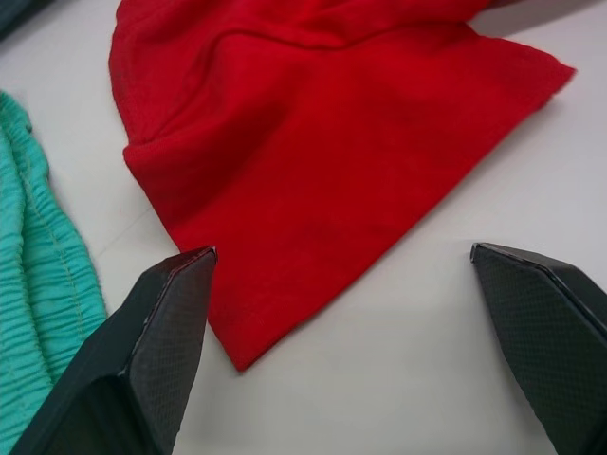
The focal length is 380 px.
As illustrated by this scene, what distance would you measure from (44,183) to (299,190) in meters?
0.115

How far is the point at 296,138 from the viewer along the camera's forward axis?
0.117 metres

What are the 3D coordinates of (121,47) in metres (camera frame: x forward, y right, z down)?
(0.151, -0.075, -0.074)

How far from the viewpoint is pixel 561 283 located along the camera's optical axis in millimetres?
67

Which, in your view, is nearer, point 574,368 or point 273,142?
point 574,368

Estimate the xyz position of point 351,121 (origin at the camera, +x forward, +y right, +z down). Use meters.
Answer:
(0.115, 0.015, -0.032)

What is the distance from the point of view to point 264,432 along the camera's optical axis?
0.320 feet

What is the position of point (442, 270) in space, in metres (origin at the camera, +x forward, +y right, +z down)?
(0.103, 0.038, 0.012)

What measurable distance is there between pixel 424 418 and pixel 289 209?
64 millimetres

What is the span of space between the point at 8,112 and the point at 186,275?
169 millimetres

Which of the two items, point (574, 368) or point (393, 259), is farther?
point (393, 259)

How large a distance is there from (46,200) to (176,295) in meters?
0.111

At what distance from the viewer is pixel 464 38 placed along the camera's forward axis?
0.375 feet

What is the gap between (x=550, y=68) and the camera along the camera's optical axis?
0.344 feet

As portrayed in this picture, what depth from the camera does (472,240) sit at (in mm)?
103

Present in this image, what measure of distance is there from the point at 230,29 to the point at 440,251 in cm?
10.3

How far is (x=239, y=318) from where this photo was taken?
10.0cm

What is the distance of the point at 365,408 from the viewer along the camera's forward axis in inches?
3.65

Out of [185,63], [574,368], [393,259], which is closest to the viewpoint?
[574,368]

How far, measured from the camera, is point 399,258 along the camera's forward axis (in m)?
0.105

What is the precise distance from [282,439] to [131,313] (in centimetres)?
5.6

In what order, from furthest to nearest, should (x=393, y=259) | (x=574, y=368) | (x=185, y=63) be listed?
(x=185, y=63), (x=393, y=259), (x=574, y=368)
